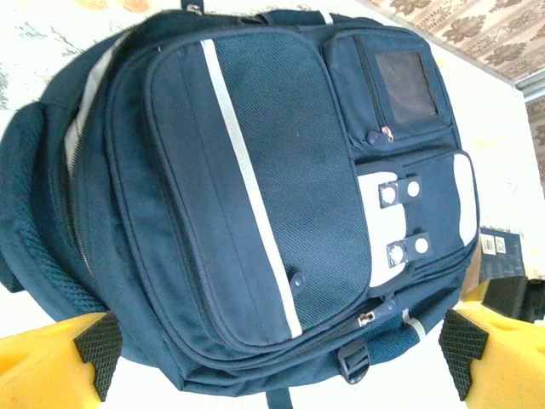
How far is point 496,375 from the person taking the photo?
0.07 m

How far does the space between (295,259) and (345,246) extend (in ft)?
0.16

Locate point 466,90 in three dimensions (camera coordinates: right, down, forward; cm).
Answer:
(34.8, -20.9, 60.0)

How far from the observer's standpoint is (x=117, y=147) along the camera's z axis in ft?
0.69

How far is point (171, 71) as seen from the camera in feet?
0.73

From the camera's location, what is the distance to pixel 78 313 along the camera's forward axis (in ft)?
0.68

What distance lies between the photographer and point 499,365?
0.236 feet

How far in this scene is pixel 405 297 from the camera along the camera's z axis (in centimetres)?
34.3

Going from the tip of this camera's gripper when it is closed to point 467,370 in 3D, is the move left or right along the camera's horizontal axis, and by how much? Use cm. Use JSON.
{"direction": "right", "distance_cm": 4.7}

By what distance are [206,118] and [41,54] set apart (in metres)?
0.16

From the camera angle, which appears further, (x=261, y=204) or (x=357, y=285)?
(x=357, y=285)

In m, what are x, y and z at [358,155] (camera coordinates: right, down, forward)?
(0.079, -0.047, 0.312)

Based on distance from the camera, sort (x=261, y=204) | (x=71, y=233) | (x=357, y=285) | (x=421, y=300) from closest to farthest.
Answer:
(x=71, y=233) < (x=261, y=204) < (x=357, y=285) < (x=421, y=300)

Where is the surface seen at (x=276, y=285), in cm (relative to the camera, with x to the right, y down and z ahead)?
(0.1, 5.8, 23.9)

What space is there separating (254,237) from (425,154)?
0.722ft

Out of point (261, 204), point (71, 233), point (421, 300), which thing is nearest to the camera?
point (71, 233)

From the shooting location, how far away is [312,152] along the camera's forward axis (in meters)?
0.27

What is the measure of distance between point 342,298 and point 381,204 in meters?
0.10

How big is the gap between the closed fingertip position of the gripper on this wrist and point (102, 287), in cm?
14.6

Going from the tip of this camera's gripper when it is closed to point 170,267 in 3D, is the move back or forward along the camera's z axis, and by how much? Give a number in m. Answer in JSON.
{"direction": "forward", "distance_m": 0.124}

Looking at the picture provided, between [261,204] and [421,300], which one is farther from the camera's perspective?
[421,300]

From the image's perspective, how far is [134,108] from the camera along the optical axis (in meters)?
0.22

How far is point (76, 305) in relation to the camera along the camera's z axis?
8.06 inches

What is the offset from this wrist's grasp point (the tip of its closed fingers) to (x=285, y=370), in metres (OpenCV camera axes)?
(0.006, 0.099, 0.172)

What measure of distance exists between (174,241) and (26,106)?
0.12m

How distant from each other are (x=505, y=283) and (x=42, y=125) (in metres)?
0.46
